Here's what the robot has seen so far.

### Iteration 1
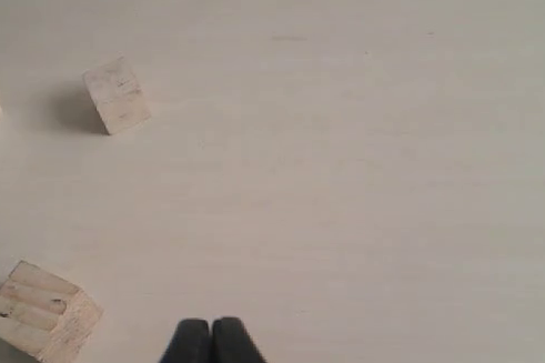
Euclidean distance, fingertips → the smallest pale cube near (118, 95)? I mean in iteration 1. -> 0.354m

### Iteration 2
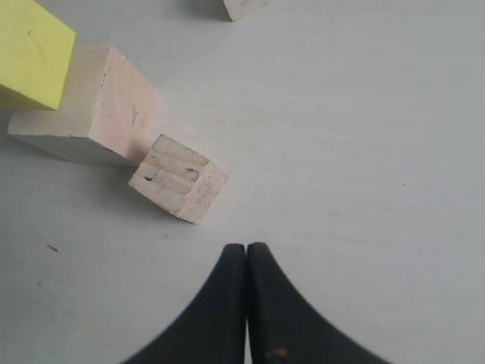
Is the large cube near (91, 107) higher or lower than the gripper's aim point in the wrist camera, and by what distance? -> up by 0.017m
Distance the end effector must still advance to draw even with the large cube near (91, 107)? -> 0.185m
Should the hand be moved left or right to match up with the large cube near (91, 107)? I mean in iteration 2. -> left

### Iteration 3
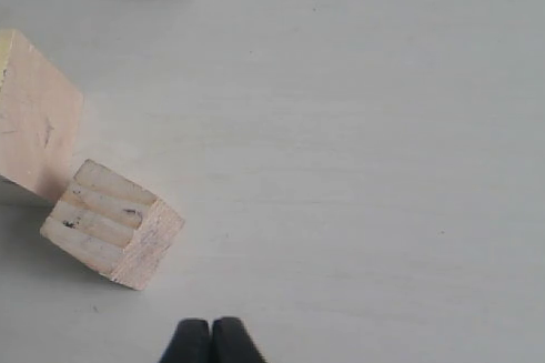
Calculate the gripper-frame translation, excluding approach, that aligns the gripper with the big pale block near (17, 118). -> left by 0.102m; up by 0.013m

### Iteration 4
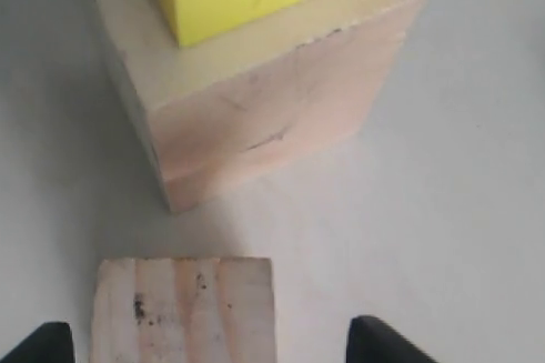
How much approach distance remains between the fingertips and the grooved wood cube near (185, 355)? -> 0.020m

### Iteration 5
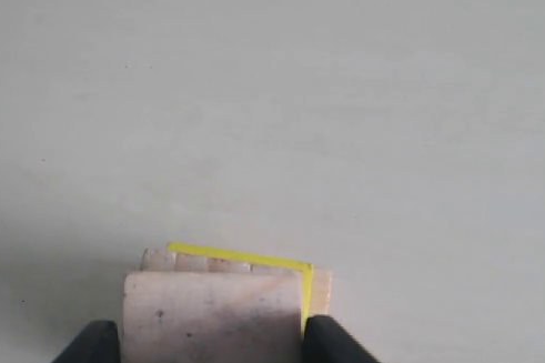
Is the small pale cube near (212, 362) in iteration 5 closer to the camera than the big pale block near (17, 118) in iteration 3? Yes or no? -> yes
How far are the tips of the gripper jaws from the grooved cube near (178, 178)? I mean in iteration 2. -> 0.174m
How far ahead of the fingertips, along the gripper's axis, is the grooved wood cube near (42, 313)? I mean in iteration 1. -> 0.202m
